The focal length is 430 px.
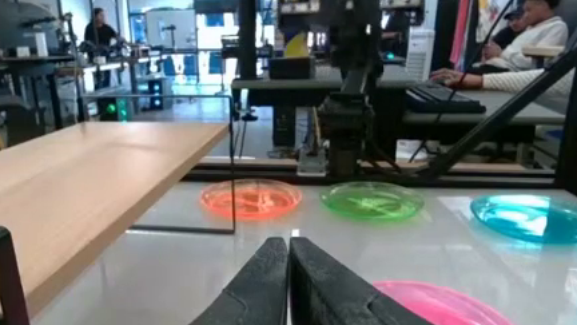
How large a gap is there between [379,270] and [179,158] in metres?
0.26

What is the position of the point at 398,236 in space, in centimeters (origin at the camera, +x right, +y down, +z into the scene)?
(14.2, 9.7, 57.4)

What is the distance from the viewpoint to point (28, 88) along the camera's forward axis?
3571 millimetres

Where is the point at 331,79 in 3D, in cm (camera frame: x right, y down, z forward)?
(10.1, -19.8, 107.1)

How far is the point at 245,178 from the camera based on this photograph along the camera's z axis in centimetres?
77.9

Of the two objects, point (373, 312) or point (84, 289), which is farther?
point (84, 289)

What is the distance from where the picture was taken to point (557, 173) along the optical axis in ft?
2.45

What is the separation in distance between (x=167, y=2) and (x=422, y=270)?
4794mm

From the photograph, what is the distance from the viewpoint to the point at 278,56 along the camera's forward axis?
4.044 ft

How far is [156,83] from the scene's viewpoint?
4.60 metres

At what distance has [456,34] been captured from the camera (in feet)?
19.00

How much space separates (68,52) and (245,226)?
392.3 cm

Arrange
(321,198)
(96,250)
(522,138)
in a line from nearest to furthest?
(96,250), (321,198), (522,138)

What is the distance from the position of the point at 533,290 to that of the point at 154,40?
4.80 meters

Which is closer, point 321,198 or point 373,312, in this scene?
point 373,312

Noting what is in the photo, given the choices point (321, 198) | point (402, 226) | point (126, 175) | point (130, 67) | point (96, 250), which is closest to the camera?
point (96, 250)

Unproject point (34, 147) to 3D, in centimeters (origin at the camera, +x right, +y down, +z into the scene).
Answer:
(-25.5, -1.5, 41.0)

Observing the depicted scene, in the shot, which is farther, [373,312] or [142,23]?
[142,23]

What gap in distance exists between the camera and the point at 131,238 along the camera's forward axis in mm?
557

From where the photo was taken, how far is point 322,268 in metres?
0.09

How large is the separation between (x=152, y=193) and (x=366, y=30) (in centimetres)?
41.3

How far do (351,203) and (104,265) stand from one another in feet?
1.19

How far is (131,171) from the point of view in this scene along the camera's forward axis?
0.34 meters
